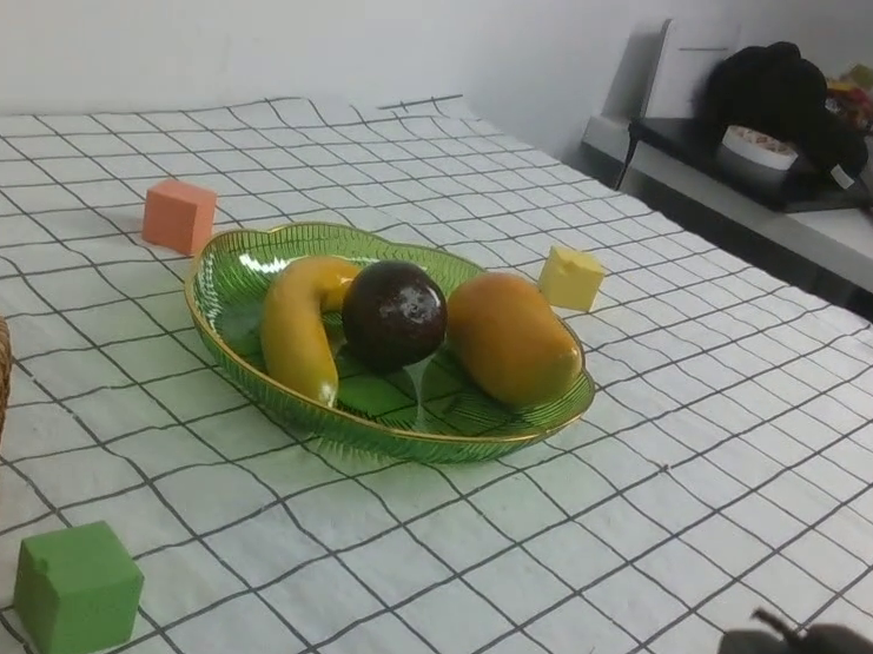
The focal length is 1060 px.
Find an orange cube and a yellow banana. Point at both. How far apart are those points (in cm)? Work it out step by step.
Orange cube: pixel (179, 202), depth ~ 73.0 cm
Yellow banana: pixel (310, 286), depth ~ 64.7 cm
Offset in the image plane ~ 11.7 cm
Depth offset = 73.0 - 64.7 = 8.3 cm
Distance = sqrt(offset in the image plane**2 + depth offset**2) = sqrt(11.7**2 + 8.3**2) = 14.3 cm
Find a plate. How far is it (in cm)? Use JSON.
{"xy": [436, 402], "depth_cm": 64.0}
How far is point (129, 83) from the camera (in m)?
0.917
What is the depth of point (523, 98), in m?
1.259
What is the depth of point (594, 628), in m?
0.533
